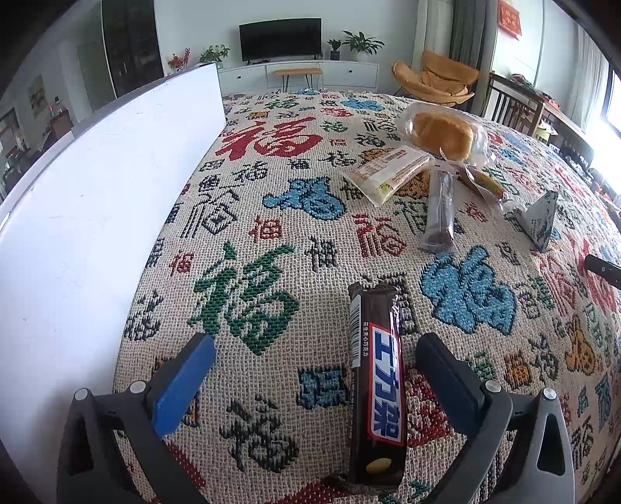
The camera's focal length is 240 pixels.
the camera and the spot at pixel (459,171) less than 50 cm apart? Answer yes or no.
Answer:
Yes
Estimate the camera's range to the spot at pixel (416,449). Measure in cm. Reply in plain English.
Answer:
The spot at pixel (416,449) appears at a camera distance of 7.8 cm.
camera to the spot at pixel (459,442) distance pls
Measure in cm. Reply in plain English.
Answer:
Relative to the camera, the spot at pixel (459,442) sits at a depth of 7.6 cm.
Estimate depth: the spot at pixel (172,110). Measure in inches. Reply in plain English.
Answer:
The range from the camera to the spot at pixel (172,110) is 5.7 in.
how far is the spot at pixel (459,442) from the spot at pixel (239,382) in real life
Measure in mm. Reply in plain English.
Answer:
A string stretched from the spot at pixel (239,382) to the spot at pixel (459,442) would measure 113 mm.
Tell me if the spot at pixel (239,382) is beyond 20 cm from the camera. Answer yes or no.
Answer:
No
